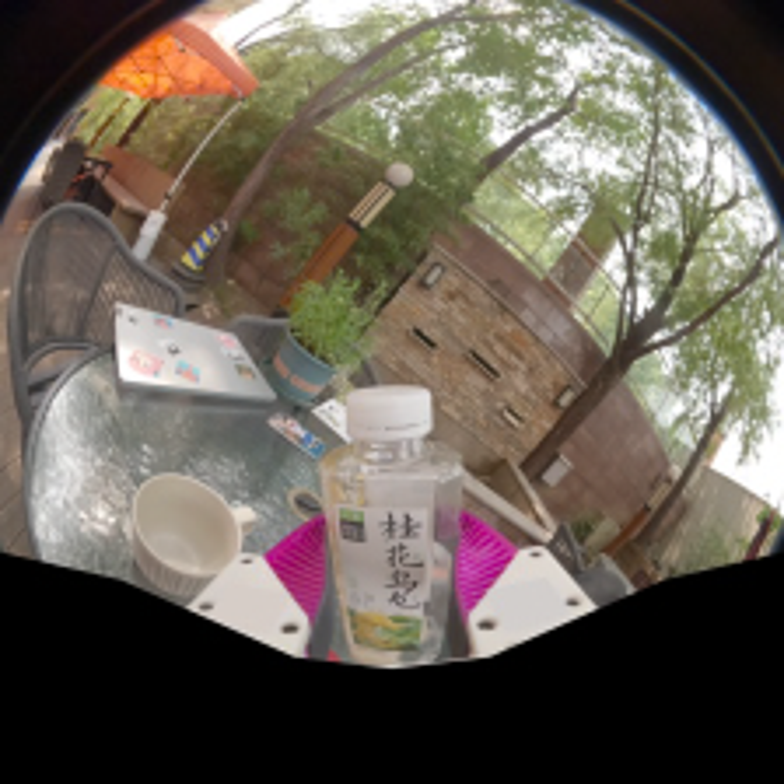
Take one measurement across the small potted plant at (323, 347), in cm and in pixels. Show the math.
Physical span ≈ 25.9 cm
Edges: (308, 400), (343, 279)
Span in the image = √((343 − 308)² + (400 − 279)²) = 126 px
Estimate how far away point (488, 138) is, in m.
2.47
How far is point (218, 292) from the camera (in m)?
2.50
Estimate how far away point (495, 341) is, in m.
3.27
